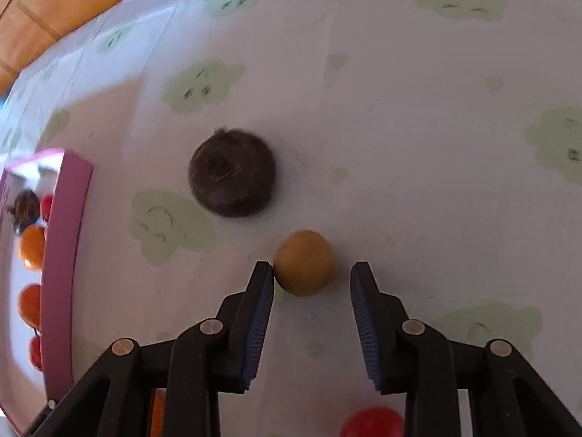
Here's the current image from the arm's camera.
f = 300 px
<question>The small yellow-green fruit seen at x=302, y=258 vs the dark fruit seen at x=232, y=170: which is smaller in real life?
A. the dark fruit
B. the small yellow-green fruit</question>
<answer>B</answer>
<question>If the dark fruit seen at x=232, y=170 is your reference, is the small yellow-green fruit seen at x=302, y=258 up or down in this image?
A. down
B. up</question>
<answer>A</answer>
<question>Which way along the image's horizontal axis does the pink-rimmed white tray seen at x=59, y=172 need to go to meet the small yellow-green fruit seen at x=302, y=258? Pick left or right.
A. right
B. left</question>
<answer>A</answer>
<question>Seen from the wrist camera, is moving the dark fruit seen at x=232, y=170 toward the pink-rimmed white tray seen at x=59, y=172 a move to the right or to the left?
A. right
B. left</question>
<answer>B</answer>
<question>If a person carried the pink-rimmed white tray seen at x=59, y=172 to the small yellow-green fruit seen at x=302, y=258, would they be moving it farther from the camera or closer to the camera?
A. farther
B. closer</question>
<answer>B</answer>
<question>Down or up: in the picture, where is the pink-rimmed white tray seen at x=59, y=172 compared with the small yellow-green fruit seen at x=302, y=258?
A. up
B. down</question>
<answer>A</answer>
